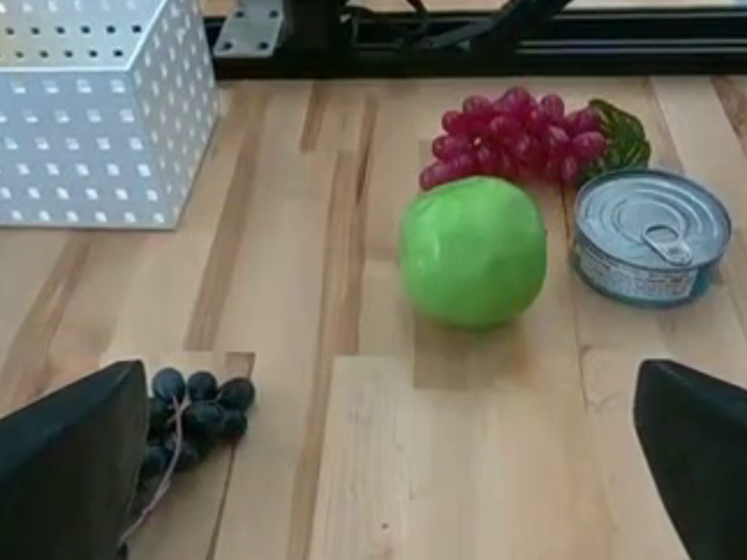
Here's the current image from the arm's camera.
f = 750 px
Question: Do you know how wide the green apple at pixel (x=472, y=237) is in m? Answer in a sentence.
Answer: My estimate is 0.076 m.

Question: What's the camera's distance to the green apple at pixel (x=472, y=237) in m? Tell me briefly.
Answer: Roughly 0.375 m.

